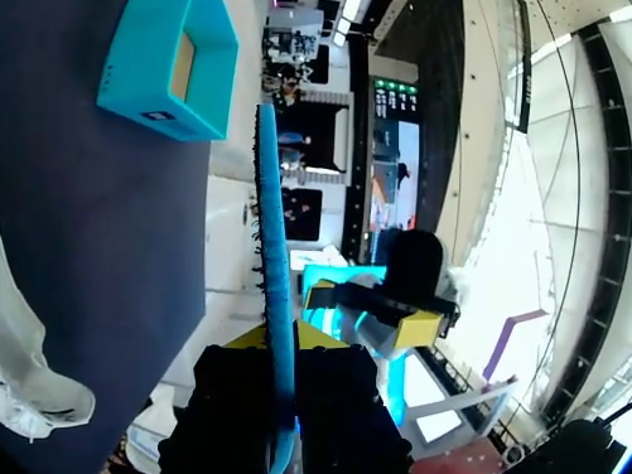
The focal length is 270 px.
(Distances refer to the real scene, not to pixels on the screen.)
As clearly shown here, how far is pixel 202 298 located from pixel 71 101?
0.88 meters

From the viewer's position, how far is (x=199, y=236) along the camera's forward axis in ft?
2.95

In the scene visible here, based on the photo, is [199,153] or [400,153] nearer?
[199,153]

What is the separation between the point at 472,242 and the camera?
5.11m

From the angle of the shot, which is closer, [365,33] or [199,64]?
[199,64]

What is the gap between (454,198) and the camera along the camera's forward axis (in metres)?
5.34

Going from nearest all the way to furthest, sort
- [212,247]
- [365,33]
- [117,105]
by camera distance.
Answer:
[117,105], [212,247], [365,33]

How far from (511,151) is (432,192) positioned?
236.3cm

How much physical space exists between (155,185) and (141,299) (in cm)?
26.5

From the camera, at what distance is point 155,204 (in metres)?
0.54

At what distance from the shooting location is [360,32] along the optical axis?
21.148 feet

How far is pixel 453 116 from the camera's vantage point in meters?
5.31

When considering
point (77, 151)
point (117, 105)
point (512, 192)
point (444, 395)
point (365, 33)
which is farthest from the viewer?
point (365, 33)

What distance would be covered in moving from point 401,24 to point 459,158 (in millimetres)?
4742

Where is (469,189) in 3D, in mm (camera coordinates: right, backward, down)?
(3300, -4946, -932)

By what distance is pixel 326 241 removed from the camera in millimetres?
7634

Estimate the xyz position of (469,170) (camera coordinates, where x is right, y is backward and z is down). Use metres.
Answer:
(3.308, -4.877, -1.323)

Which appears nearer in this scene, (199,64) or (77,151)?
(77,151)

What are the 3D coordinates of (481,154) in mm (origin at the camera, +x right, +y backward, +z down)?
(3606, -4749, -1673)

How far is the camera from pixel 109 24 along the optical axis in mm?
219

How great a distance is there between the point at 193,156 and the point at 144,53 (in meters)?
0.51

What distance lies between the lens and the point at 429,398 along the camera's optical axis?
2.67m

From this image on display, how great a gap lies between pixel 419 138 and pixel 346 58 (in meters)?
3.18
